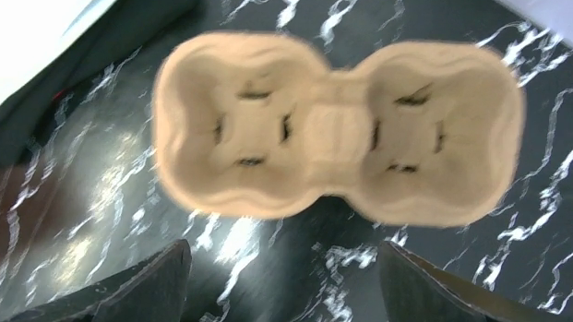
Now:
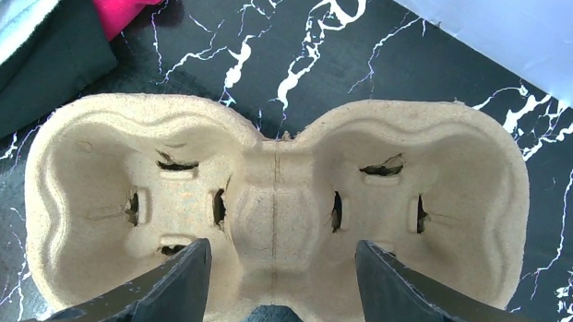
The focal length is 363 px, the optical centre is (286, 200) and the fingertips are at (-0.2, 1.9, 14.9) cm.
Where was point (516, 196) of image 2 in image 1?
[512, 116]
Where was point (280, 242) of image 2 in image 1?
[339, 147]
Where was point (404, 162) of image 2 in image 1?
[430, 93]
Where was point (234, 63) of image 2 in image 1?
[287, 5]
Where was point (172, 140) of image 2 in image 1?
[260, 71]
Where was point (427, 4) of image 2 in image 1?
out of view
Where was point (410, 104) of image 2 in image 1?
[439, 43]
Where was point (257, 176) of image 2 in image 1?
[325, 99]
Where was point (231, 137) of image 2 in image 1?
[307, 68]
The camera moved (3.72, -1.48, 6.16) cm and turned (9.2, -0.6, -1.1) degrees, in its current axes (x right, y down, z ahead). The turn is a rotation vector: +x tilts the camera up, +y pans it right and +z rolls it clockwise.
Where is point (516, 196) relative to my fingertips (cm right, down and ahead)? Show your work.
Same point in image 1: (512, 116)
Lens distortion: too large to triangulate
Estimated depth ≈ 15.0 cm
Right of the camera = (x - centre x) × depth / focal length = (516 - 286) × 15.0 / 363 = 9.5 cm
Down from the camera = (y - centre y) × depth / focal length = (196 - 200) × 15.0 / 363 = -0.2 cm
Offset = (right, down, depth) - fingertips = (9.5, -0.2, 15.0) - (-0.2, 1.9, 14.9) = (9.7, -2.1, 0.1) cm
Is that point where the fingertips would close? no
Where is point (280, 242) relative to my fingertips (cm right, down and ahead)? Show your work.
Same point in image 1: (339, 147)
Lens distortion: small
Corrected for the turn = (339, 147) rotated by (-9.2, 0.6, 1.1) degrees = (343, 207)
Shift in x = 343 - 280 = 63 px
Pixels from centre = 343 - 286 = 57 px
Depth = (focal length × move right - pixels from centre × move ahead) / shift = (363 × 3.72 - 57 × 6.16) / 63 = (1350.36 - 351.12) / 63 = 999.24 / 63 = 15.9 cm
Right of the camera = (x - centre x) × depth / focal length = (280 - 286) × 15.9 / 363 = -0.3 cm
Down from the camera = (y - centre y) × depth / focal length = (242 - 200) × 15.9 / 363 = 1.8 cm
Offset = (right, down, depth) - fingertips = (-0.3, 1.8, 15.9) - (-0.2, 1.9, 14.9) = (-0.1, -0.1, 1.0) cm
Is that point where the fingertips would close? maybe
